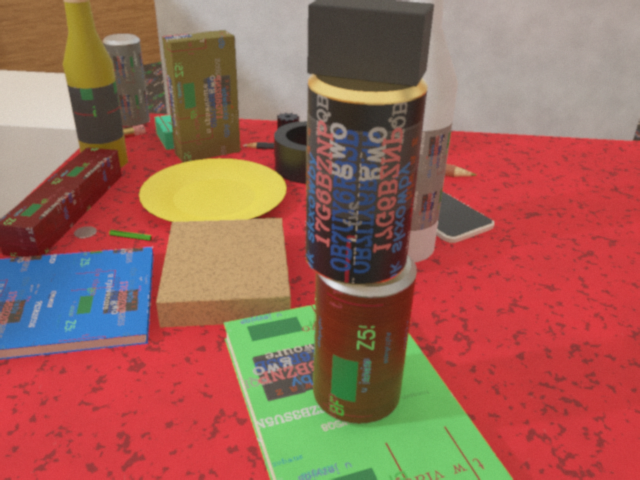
How far is the plate near <212, 191> from where the picture was taken?
=> 0.770 metres
I'd like to know the distance between the box near <202, 94> and the plate near <212, 191>.
=> 0.143 metres
Which is farther from the spot the photo was taken from, the point at <32, 313> or the can near <361, 346>?
=> The point at <32, 313>
Please tell me the depth of the box near <202, 94> as seen from the camera.
=> 0.814 metres
How far back from the lens is the point at <298, 359>?
=> 0.491 metres
